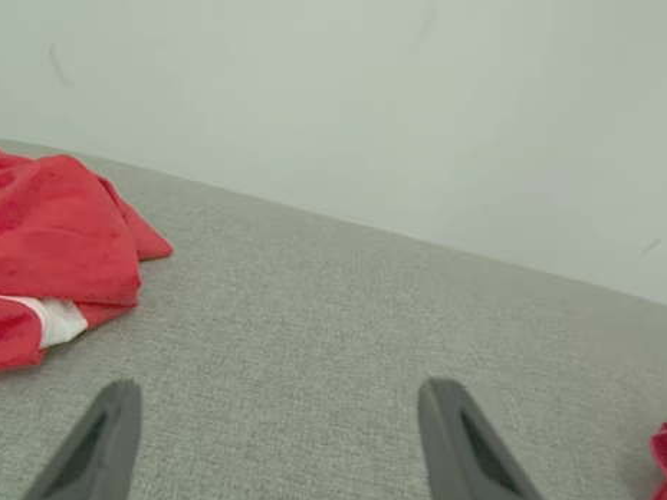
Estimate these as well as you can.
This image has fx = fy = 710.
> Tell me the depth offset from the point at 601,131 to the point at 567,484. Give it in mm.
-358 mm
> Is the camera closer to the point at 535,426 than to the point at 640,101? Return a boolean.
true
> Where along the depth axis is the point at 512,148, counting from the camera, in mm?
624 mm
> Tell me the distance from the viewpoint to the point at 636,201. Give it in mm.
636 mm
